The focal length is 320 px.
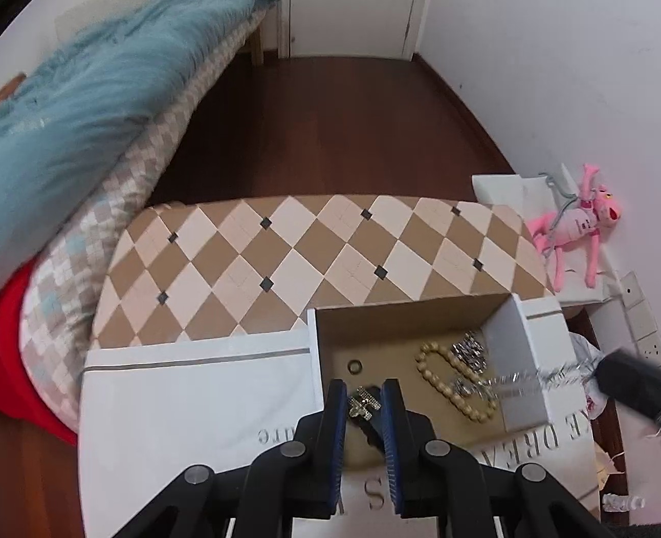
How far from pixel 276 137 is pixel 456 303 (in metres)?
1.188

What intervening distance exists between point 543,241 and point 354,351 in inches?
26.82

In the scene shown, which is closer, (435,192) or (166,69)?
(166,69)

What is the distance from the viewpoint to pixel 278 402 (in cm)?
25.8

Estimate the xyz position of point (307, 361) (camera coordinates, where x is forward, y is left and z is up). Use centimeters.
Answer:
(28.0, 2.2, -8.4)

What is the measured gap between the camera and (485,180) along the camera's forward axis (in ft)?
2.642

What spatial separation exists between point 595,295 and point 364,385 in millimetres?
761

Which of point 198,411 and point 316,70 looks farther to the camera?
point 316,70

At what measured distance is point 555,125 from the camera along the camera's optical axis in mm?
768

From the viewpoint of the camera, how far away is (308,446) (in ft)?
0.257

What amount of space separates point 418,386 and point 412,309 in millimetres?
77

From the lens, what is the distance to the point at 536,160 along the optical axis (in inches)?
35.84

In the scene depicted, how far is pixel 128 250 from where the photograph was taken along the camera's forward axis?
13.70 inches

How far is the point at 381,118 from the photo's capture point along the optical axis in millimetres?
1348

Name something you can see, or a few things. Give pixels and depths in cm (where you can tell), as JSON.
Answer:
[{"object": "cardboard box", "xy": [411, 327], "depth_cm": 27.6}, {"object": "sparkly pendant", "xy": [363, 402], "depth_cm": 23.8}, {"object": "silver chain", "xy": [472, 350]}, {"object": "white printed cover", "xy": [196, 409], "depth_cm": 25.0}, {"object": "small ring", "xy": [355, 366]}, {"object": "checkered table", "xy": [318, 250], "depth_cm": 34.8}]

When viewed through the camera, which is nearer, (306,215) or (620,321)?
(306,215)

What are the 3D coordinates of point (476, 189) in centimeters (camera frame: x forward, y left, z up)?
(81.5, -41.0, 23.9)

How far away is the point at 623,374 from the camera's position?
3.03 inches
